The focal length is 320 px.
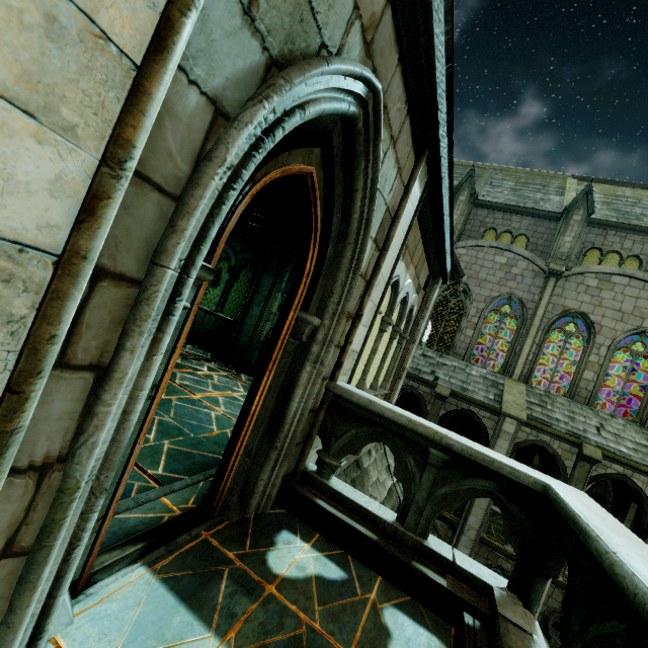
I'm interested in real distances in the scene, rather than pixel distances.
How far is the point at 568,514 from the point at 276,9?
3.07 meters

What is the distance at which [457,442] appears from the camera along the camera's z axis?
2.80 metres

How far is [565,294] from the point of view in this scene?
1719 centimetres

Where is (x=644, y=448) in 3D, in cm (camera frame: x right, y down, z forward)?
(1351, 523, 1366)

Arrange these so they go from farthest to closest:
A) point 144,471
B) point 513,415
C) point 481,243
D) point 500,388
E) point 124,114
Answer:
point 481,243 > point 500,388 > point 513,415 > point 144,471 > point 124,114

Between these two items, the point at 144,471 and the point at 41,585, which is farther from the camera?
the point at 144,471

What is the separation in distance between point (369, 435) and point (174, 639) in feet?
6.70

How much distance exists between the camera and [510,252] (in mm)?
18484

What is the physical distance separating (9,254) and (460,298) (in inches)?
808

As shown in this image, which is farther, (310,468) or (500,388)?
(500,388)

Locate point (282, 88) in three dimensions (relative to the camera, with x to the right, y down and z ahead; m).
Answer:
(-0.18, -1.02, 1.40)

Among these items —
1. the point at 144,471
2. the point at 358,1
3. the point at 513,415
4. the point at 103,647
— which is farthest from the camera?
the point at 513,415

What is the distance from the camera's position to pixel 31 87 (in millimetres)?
751

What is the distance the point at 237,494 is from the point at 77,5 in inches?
117

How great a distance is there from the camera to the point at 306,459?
3.32 m

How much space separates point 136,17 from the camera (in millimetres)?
878

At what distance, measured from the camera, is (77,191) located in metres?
0.90

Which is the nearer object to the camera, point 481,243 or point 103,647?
point 103,647

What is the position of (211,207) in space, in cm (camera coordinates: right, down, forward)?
(-49, -50, 140)

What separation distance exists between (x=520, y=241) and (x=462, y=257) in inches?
484

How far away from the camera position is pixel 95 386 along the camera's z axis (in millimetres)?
1187

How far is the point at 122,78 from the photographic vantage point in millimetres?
896

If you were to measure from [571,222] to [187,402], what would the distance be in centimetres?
2091
